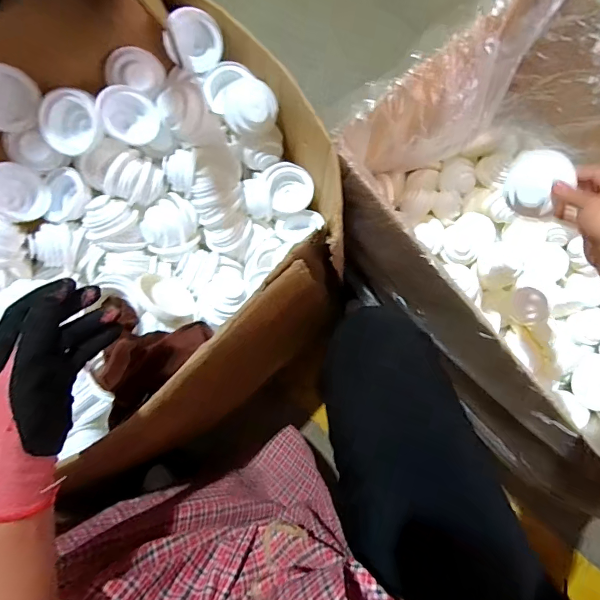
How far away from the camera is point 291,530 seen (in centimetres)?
45.0

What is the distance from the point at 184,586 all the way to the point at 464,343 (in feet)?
1.34

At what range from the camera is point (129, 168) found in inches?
20.83

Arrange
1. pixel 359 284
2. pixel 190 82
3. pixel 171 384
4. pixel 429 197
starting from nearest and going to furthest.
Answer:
pixel 171 384, pixel 190 82, pixel 359 284, pixel 429 197

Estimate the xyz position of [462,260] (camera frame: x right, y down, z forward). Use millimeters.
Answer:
(317, -78, 733)

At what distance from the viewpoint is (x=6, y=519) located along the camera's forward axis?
0.993 feet

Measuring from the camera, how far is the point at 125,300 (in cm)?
53.4

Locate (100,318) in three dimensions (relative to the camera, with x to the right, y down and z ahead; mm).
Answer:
(-181, 15, 374)

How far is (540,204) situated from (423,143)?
0.681 ft

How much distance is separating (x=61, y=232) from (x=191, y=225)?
164 mm

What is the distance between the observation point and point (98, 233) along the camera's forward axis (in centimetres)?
54.5

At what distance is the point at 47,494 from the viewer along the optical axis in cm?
32.4

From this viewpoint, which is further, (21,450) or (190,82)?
(190,82)

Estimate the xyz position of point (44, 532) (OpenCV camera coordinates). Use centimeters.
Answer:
(-19.3, 17.6, 32.4)

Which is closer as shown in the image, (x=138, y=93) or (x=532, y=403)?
(x=532, y=403)

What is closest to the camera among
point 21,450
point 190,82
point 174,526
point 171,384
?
point 21,450

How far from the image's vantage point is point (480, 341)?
1.516ft

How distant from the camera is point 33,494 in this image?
0.31m

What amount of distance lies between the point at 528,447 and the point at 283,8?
1399 millimetres

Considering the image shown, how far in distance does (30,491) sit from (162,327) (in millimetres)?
234

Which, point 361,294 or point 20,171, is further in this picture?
point 361,294

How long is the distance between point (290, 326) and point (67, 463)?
0.27 metres

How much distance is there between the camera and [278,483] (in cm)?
63.6
